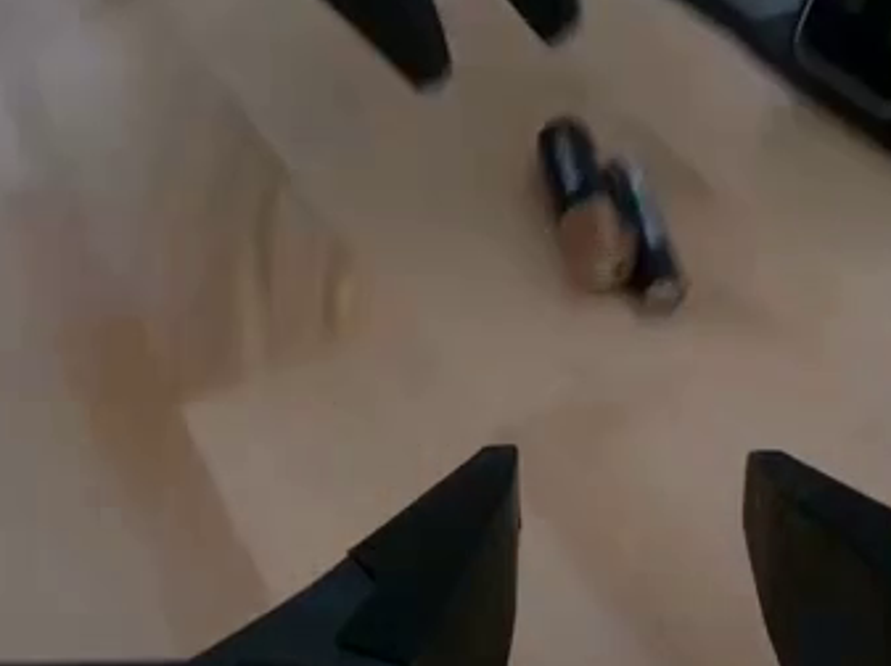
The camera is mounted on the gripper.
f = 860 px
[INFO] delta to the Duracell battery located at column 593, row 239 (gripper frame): 1 mm left, 11 mm up and 89 mm forward
